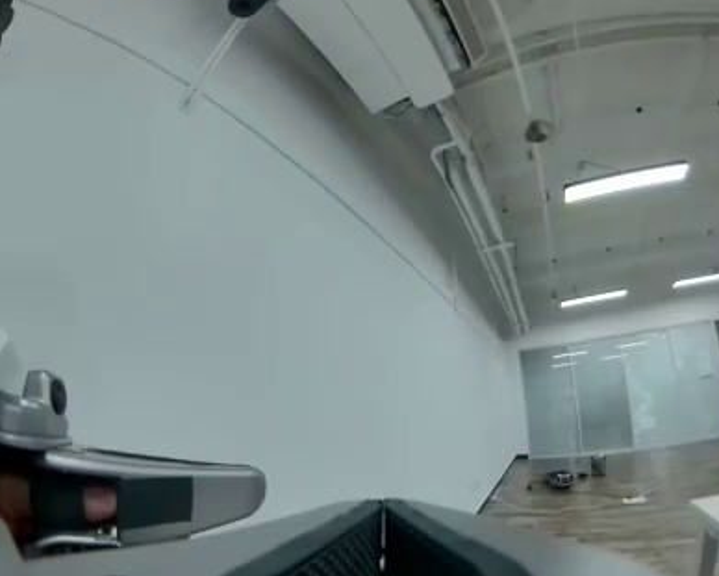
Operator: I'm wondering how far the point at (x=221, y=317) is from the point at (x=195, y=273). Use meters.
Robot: About 0.14 m, straight-line.
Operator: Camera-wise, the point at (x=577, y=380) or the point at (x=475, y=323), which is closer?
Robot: The nearer one is the point at (x=475, y=323).
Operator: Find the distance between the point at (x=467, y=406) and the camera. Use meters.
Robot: Its depth is about 2.37 m.
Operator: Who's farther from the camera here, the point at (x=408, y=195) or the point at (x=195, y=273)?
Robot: The point at (x=408, y=195), by depth.
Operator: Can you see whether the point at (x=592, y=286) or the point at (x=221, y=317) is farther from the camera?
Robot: The point at (x=592, y=286), I'd say.
